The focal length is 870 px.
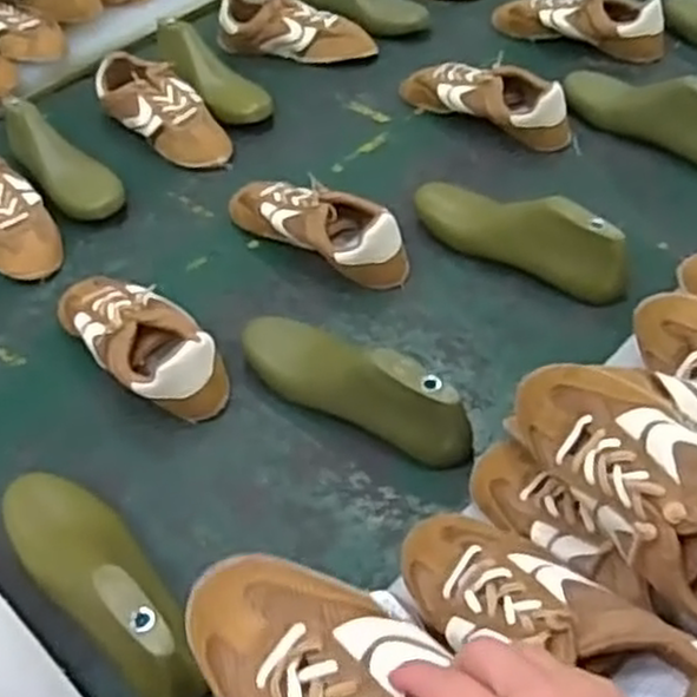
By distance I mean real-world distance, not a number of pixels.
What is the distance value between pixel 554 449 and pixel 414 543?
11.1 centimetres

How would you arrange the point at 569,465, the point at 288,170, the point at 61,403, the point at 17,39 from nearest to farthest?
the point at 569,465, the point at 61,403, the point at 288,170, the point at 17,39

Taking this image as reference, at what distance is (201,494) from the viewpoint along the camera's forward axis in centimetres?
74.8

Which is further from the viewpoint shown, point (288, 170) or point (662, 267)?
point (288, 170)

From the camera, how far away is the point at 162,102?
1066 millimetres

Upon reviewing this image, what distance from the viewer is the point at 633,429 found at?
52.8 centimetres

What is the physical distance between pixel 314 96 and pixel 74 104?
32.4cm

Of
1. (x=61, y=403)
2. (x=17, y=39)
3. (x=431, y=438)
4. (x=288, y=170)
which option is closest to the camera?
(x=431, y=438)

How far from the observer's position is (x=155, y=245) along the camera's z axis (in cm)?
96.6

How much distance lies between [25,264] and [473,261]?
0.48 m

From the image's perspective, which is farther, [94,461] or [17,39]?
[17,39]

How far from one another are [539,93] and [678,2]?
29.0 cm

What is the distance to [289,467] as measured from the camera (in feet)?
2.48

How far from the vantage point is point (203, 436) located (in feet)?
2.60

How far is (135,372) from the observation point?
2.588ft

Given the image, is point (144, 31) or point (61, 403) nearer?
point (61, 403)

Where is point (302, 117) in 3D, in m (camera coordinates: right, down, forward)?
(-0.060, -0.300, 1.115)

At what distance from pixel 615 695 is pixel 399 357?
379mm

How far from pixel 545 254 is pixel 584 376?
1.005ft

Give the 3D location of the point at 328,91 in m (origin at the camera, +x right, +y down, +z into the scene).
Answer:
(-0.027, -0.348, 1.159)

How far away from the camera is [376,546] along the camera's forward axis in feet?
2.28

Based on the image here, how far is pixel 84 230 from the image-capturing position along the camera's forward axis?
0.99 meters

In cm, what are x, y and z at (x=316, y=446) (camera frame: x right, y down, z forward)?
(-2.8, 8.5, 76.5)
